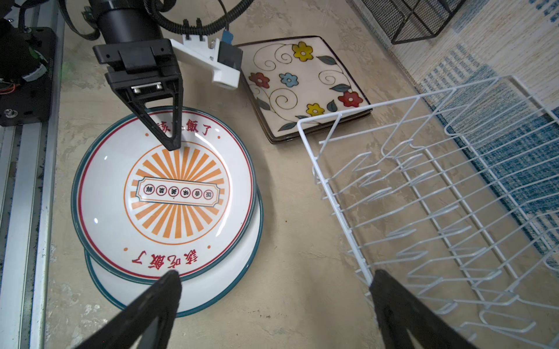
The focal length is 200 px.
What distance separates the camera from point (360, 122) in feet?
1.364

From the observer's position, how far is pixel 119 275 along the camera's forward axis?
0.215m

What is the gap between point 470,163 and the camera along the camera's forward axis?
0.417 m

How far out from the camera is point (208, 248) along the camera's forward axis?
0.834ft

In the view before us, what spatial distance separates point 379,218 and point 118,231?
1.239ft

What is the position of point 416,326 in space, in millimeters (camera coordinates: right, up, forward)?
(48, -49, 67)

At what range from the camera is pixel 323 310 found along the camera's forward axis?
264 millimetres

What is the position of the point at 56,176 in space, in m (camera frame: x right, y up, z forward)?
(-0.304, -0.005, 0.270)

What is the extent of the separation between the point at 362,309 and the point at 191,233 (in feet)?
0.830

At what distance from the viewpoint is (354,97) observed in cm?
38.5

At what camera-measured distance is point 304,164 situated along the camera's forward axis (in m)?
0.350

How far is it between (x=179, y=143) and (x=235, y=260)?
0.507ft

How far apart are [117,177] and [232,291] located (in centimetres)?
20.4

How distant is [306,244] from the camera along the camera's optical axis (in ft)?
0.966

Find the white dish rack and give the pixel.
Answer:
(299, 123)

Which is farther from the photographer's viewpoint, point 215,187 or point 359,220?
point 359,220

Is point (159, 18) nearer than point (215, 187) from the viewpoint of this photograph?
Yes

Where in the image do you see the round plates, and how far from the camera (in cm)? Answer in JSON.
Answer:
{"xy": [169, 193], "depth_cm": 27.2}

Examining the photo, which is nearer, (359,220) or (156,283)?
(156,283)
